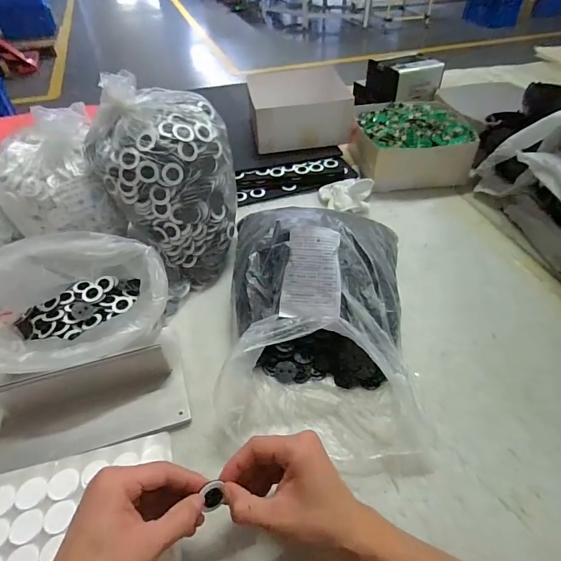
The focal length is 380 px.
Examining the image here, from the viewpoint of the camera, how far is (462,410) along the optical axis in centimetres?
45.0

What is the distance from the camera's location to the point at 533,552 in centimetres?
34.9

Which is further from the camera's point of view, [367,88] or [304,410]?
[367,88]

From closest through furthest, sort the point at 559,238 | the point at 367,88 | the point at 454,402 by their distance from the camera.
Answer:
the point at 454,402
the point at 559,238
the point at 367,88

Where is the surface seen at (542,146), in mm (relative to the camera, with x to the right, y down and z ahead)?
(419, -214, 613)

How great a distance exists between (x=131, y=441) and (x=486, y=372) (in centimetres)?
43.1

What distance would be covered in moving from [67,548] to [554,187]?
70.1 centimetres

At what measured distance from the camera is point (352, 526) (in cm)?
29.9

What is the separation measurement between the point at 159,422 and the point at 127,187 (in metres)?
0.290

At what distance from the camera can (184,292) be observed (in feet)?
1.822

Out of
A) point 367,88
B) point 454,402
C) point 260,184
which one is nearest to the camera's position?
point 454,402

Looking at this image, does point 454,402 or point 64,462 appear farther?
point 454,402

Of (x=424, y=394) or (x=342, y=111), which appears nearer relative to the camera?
(x=424, y=394)

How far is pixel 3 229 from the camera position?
55.1 cm

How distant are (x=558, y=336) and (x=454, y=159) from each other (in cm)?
38.5

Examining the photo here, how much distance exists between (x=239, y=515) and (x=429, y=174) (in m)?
0.699

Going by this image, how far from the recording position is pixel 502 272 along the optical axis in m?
0.591

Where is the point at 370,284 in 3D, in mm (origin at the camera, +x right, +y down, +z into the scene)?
(111, 5, 473)

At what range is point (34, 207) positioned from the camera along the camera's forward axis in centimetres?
50.8

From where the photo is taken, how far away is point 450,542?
1.162 feet

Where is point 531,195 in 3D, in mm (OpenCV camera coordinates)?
(436, -147, 666)

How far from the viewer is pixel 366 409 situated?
44.1 centimetres

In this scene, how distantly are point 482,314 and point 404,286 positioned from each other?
11.2 cm
